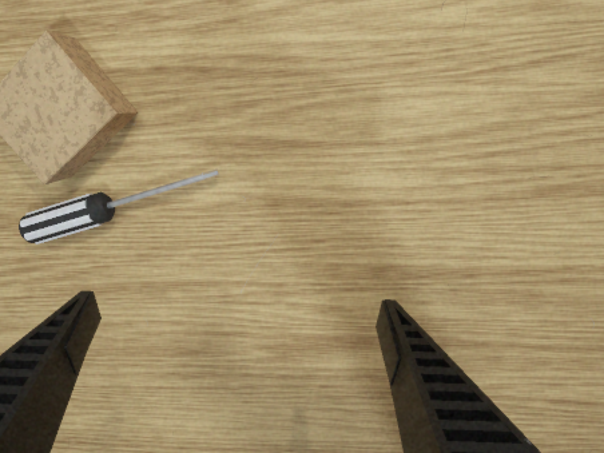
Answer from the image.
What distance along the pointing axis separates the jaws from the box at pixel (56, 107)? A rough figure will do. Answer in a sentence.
Along where the gripper points, the separation between its tips and the box at pixel (56, 107) is 14 cm.
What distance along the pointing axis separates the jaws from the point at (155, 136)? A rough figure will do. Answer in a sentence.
Along where the gripper points, the separation between its tips and the point at (155, 136) is 16 cm.
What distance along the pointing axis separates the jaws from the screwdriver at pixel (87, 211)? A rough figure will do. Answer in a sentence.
Along where the gripper points, the separation between its tips and the screwdriver at pixel (87, 211) is 12 cm.
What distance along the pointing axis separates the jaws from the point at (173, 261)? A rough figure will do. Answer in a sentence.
Along where the gripper points, the separation between its tips and the point at (173, 261) is 12 cm.
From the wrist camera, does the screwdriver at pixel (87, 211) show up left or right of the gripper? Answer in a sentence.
In this image, the screwdriver at pixel (87, 211) sits on the gripper's left.
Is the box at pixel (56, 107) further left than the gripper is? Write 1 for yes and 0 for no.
1
